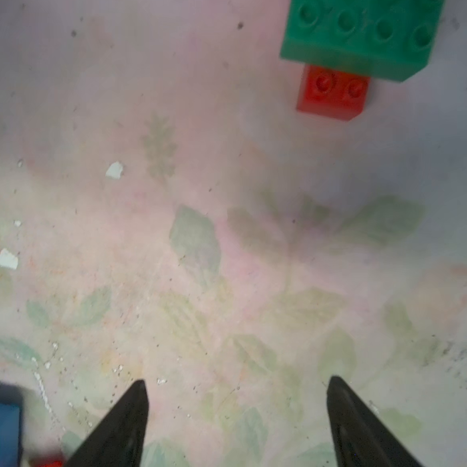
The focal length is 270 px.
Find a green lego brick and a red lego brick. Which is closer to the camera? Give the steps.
Green lego brick: pixel (364, 31), depth: about 11.7 cm
Red lego brick: pixel (332, 91), depth: about 13.7 cm
Depths: 11.7 < 13.7
Closer to the camera: green lego brick
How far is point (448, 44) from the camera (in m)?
0.149
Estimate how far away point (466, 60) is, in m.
0.150
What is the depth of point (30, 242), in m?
0.177
